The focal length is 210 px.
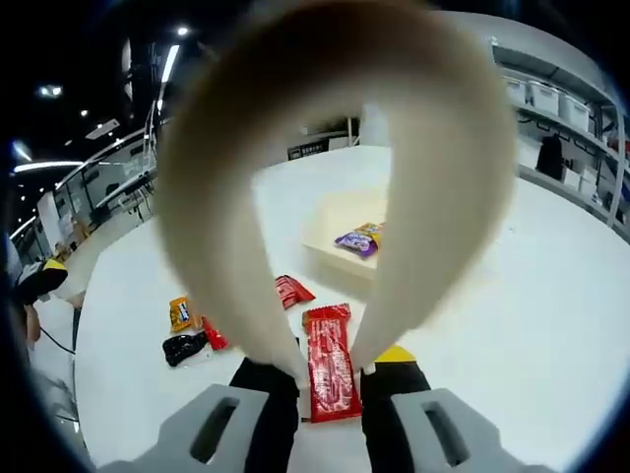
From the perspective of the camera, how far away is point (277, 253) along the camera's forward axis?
247mm

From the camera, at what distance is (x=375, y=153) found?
0.781 metres

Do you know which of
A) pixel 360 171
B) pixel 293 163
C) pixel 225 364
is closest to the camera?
pixel 225 364

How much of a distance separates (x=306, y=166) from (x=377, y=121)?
1958 millimetres

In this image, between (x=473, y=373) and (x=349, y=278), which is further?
(x=349, y=278)

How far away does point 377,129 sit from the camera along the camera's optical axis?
2.120 metres

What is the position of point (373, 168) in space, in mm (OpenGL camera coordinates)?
(134, 218, -553)

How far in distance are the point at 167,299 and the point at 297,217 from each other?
0.744 ft

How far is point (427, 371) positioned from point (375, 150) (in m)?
0.929

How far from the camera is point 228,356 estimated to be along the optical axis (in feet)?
0.444

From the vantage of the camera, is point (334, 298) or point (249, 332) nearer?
point (249, 332)

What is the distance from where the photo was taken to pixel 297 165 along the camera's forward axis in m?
0.669

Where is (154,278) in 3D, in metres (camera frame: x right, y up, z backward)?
(-0.249, -0.047, -0.220)

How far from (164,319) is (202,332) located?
0.073m

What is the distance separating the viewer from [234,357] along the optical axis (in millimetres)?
135

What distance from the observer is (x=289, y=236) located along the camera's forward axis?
0.908 ft

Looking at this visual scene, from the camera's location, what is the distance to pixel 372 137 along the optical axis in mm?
2230
